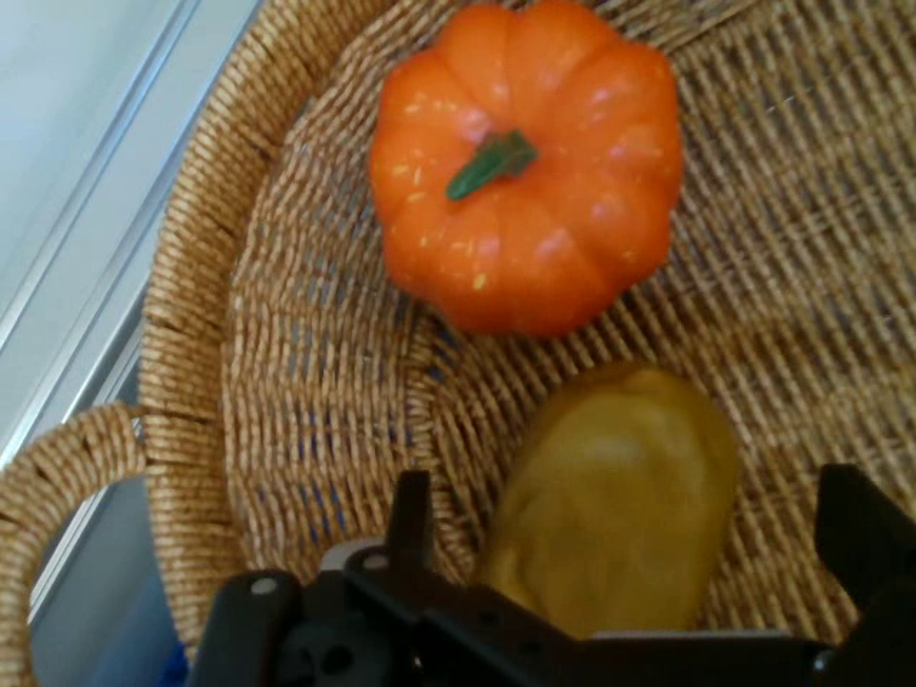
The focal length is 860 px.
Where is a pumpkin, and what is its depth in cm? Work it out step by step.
Position in the image: (530, 163)
Opposite edges: (369, 168), (680, 168)
Span in pixels = 680 − 369 = 311 px
True span ≈ 7.4 cm
Distance = focal length × true span ÷ span in pixels = 860 × 7.4 ÷ 311 = 20.5 cm
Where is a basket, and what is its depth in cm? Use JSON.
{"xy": [216, 358], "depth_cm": 22.0}
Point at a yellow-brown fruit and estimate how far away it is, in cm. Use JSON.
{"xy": [617, 494], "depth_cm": 18.3}
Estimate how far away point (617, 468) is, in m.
0.18
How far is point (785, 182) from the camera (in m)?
0.23
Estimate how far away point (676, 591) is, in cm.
18.0
